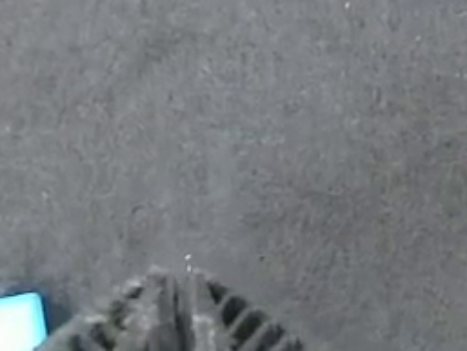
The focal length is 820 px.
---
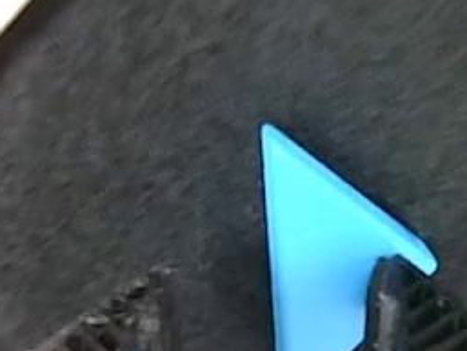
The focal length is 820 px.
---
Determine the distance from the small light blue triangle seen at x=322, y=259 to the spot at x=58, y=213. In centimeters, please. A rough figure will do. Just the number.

4

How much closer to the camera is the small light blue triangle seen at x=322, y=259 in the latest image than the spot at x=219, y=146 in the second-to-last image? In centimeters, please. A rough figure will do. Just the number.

3

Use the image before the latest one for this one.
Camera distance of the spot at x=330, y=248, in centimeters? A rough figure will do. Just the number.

16

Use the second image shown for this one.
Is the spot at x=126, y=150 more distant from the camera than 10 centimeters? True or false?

True

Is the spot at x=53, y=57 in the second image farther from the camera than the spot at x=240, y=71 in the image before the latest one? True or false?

False

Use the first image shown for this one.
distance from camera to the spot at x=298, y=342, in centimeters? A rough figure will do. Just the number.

11

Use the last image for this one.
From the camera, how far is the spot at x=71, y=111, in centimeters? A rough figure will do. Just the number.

12

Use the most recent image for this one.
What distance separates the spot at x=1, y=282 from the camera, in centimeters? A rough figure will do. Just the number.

13

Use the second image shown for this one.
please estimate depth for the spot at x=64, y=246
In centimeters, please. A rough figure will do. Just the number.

13

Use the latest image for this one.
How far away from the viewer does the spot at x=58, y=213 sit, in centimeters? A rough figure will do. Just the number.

13

